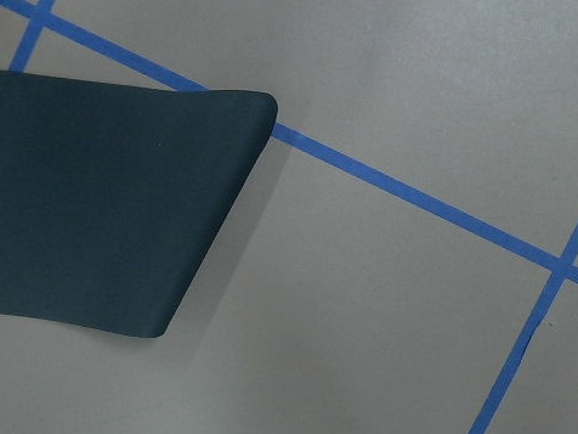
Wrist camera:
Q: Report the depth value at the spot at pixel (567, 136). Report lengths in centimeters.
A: 38.3 centimeters
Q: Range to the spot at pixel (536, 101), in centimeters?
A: 38.2 centimeters
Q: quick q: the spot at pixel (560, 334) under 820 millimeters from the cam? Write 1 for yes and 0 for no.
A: 1
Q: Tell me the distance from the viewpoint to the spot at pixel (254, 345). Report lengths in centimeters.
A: 38.7 centimeters
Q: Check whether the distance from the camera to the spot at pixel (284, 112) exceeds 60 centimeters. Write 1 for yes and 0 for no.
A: 0
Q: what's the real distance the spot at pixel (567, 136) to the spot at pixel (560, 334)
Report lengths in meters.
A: 0.136 meters
